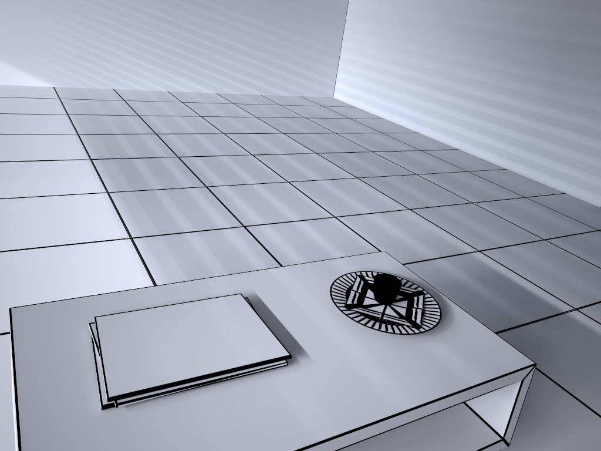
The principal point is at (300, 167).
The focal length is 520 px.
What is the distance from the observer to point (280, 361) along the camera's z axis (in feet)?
3.98

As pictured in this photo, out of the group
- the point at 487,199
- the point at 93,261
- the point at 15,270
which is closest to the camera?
the point at 15,270

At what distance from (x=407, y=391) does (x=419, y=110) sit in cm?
484

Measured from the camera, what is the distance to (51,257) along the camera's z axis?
7.42 ft

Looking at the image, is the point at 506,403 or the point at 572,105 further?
the point at 572,105

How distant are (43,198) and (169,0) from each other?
352 cm

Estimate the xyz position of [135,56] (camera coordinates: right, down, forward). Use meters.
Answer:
(-1.83, -1.23, 5.73)

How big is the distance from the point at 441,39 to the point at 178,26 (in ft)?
9.53

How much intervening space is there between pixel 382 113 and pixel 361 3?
4.81ft

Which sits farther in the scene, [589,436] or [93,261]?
[93,261]

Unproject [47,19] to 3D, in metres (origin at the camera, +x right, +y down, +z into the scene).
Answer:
(-2.54, -1.49, 5.19)

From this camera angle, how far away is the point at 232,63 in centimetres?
632

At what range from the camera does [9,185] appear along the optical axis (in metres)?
2.92

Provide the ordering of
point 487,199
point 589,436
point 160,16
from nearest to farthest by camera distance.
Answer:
point 589,436
point 487,199
point 160,16

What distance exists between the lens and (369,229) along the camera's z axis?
3.03m

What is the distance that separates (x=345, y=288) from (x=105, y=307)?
0.68m

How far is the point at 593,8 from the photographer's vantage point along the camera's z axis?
160 inches

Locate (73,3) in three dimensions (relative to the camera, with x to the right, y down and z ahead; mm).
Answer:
(-2306, -1668, 5259)

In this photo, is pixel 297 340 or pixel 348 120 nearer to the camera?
pixel 297 340

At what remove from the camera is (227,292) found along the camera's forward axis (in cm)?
149

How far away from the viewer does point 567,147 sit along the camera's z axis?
4.30 meters

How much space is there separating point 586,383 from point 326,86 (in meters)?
5.55

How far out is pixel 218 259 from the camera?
2.45m
